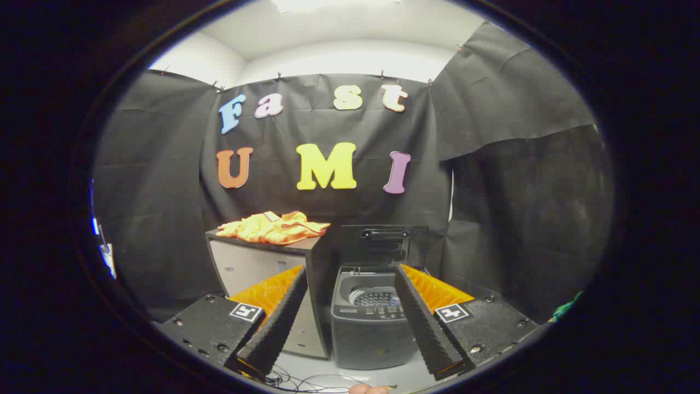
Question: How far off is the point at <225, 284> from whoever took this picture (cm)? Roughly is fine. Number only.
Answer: 44

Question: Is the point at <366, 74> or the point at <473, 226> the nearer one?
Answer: point at <473, 226>

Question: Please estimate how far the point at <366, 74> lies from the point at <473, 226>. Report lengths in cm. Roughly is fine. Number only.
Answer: 136

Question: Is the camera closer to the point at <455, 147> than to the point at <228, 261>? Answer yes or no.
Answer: No

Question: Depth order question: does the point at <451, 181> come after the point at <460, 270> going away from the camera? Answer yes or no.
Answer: Yes

